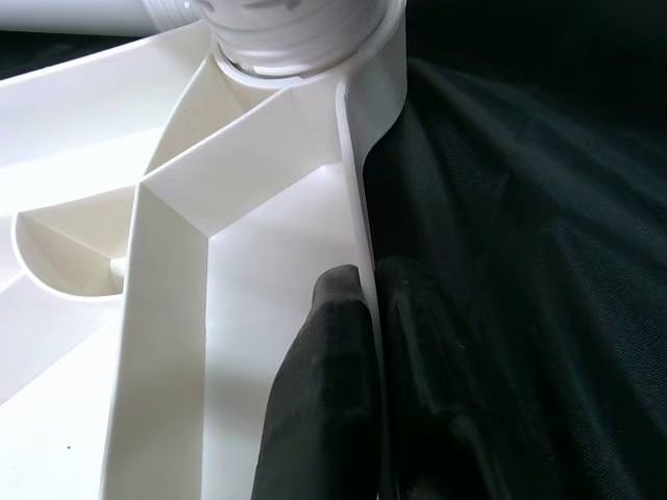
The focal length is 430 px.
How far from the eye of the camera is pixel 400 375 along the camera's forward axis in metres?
0.06

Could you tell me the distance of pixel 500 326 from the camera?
107 millimetres

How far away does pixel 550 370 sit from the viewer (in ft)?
0.33

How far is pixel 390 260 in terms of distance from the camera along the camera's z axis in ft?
0.31

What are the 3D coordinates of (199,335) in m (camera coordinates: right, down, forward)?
(-0.042, 0.026, 0.128)

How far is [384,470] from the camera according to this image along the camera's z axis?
0.211ft

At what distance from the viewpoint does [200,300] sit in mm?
134

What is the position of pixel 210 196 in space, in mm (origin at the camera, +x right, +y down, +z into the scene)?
(-41, -17, 136)

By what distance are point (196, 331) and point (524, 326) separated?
92 millimetres

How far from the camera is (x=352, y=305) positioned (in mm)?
70

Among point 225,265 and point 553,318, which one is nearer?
point 553,318

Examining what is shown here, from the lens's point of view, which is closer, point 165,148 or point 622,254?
point 622,254

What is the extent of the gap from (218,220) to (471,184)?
0.08m

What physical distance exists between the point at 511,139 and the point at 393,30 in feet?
0.15

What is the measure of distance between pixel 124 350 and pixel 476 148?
11.0 cm

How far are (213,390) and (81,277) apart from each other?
2.49 inches

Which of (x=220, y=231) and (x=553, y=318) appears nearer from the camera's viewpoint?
(x=553, y=318)

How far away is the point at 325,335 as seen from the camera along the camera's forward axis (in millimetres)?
64

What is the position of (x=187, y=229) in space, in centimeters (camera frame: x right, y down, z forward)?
(-4.9, -0.6, 14.0)

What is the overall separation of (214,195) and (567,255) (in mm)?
103

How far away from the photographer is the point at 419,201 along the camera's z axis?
0.12m
